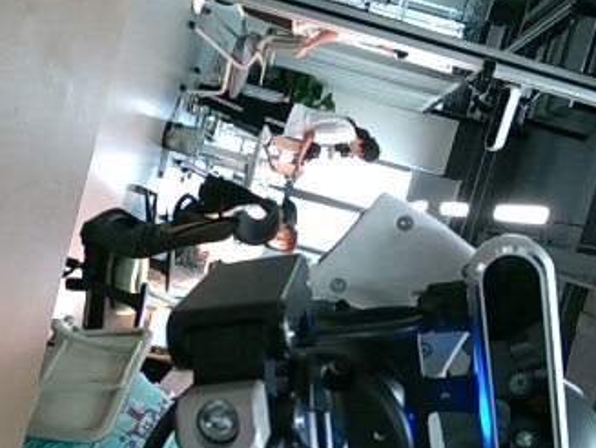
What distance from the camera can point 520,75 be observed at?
1262 mm

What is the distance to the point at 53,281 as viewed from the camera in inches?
52.33

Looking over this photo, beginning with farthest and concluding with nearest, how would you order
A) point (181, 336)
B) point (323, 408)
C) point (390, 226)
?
1. point (390, 226)
2. point (323, 408)
3. point (181, 336)

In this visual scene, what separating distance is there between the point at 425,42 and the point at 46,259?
2.555ft

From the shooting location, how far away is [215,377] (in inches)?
6.94

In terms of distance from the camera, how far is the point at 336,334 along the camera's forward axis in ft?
0.783

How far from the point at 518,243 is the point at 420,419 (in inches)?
2.77

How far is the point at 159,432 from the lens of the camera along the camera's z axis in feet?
0.733

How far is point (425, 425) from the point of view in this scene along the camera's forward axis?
245mm

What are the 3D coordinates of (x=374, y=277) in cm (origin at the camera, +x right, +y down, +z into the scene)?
(3.1, 2.2, 29.0)

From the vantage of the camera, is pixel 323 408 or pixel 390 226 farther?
pixel 390 226

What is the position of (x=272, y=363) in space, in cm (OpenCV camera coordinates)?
(-0.7, 3.6, 18.2)

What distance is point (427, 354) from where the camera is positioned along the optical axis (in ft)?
0.810

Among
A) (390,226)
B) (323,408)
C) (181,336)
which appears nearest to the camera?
(181,336)

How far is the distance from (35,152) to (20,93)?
13.2 centimetres

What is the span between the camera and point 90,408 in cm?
174.6

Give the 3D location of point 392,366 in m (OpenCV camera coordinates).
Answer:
(0.033, 0.051, 0.246)

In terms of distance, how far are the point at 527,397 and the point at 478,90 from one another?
3.698ft

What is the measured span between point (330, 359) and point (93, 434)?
5.320 feet

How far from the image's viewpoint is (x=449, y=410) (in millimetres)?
243

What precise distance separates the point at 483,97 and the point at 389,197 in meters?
1.054

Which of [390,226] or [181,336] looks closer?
[181,336]
